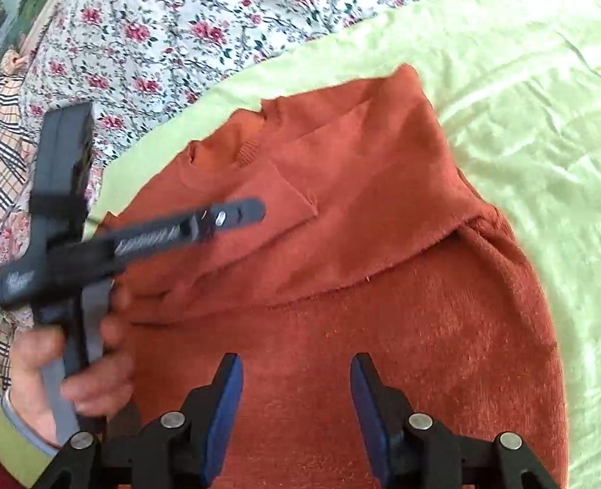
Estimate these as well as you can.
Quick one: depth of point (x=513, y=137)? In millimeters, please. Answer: Point (x=513, y=137) sits about 182 mm away.
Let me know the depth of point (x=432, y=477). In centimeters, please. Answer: 4.8 cm, roughly.
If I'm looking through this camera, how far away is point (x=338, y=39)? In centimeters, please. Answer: 36.3 cm.
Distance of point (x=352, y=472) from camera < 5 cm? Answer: No
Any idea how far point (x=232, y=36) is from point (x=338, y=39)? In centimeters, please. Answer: Somewhere around 16.1 cm.
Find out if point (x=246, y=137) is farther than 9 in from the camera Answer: Yes
